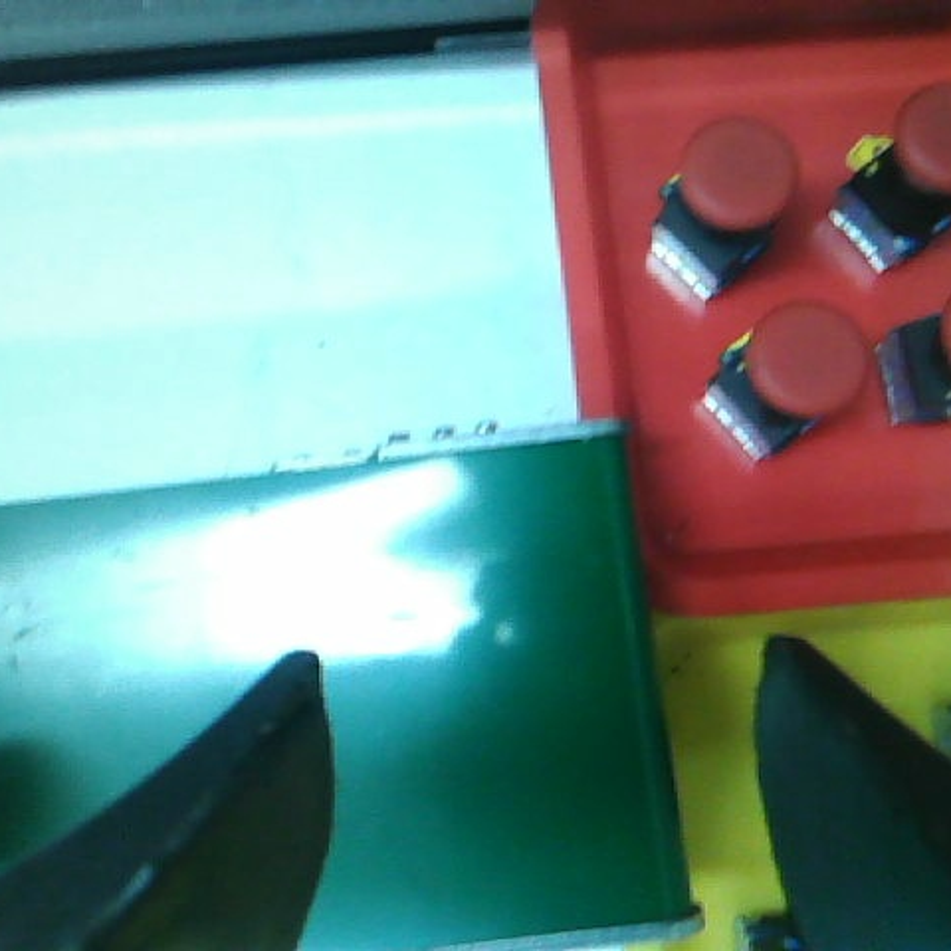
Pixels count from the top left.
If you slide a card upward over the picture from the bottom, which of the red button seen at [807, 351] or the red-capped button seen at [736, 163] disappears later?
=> The red-capped button
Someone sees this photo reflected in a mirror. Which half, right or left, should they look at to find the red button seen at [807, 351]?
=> Left
